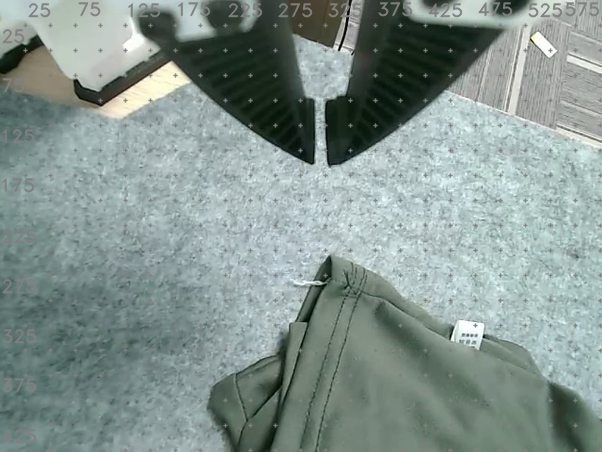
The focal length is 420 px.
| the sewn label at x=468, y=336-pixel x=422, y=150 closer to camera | The sewn label at x=468, y=336 |
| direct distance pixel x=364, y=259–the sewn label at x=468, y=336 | 6.4 cm |
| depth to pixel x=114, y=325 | 20.7 cm |
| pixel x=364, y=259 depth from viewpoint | 23.5 cm |
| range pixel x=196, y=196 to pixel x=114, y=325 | 7.6 cm |
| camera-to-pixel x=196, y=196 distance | 23.0 cm |
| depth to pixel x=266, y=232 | 23.0 cm |
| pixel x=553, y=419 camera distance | 18.5 cm |
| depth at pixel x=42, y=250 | 21.2 cm |
